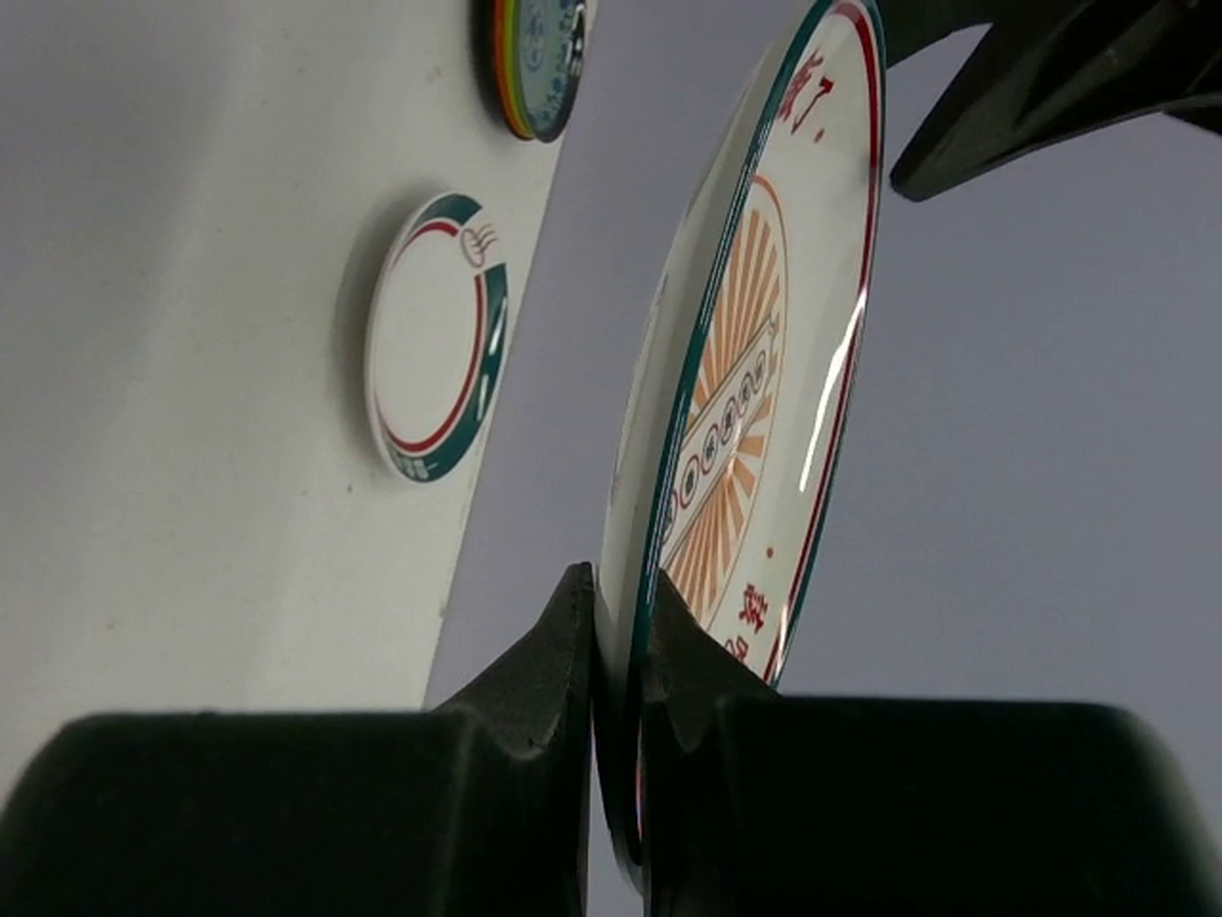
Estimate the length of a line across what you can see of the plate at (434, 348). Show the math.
Physical size ≈ 19.6 cm
Opposite edges: (427, 483), (446, 193)
Apparent size = √((446 − 427)² + (483 − 193)²) = 291 px
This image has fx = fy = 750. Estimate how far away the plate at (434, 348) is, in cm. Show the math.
Depth = focal length × physical size ÷ apparent size = 750 × 19.6 ÷ 291 = 50.5 cm
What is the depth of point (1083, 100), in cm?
20.1
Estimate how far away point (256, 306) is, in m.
0.35
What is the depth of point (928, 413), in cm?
62.1
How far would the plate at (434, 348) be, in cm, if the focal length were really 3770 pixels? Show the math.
Depth = focal length × physical size ÷ apparent size = 3770 × 19.6 ÷ 291 = 253.9 cm
